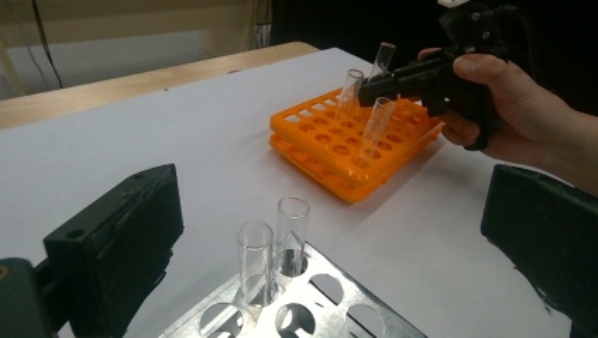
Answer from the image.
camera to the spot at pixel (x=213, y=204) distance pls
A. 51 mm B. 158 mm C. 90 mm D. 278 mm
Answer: D
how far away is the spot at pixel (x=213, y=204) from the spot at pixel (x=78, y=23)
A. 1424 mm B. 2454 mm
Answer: A
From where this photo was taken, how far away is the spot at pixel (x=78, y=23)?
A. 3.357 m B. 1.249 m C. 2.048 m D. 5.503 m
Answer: B
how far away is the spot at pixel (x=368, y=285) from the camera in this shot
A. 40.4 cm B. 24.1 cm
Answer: B
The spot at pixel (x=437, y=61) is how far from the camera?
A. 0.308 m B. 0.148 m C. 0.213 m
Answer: A
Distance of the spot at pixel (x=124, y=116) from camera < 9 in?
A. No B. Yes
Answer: A
